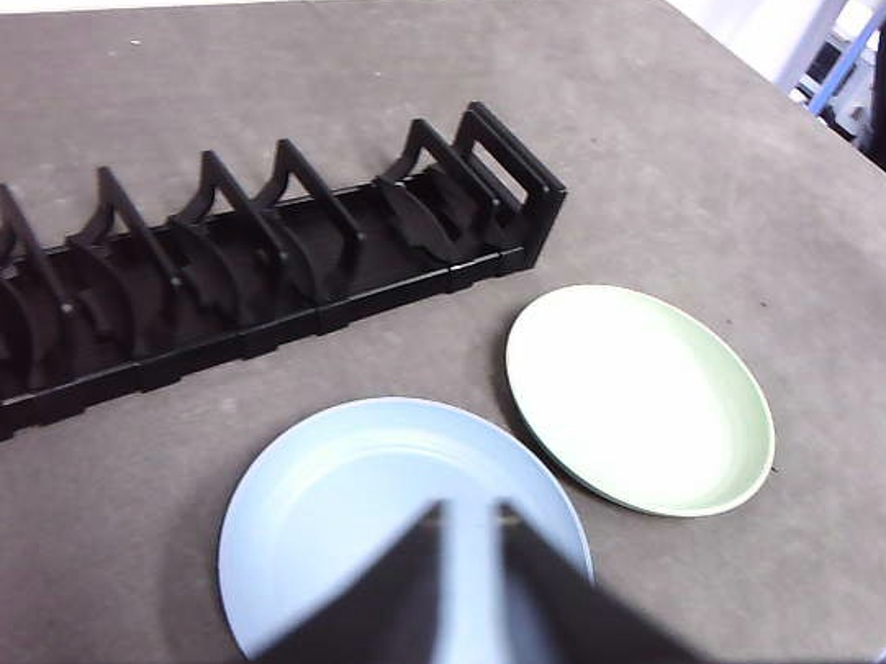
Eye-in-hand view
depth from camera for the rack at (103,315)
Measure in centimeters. about 44.4 cm
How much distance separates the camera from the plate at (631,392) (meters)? about 0.546 m
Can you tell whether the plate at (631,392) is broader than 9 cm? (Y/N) Y
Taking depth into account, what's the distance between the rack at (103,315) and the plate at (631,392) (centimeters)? about 35.4 cm
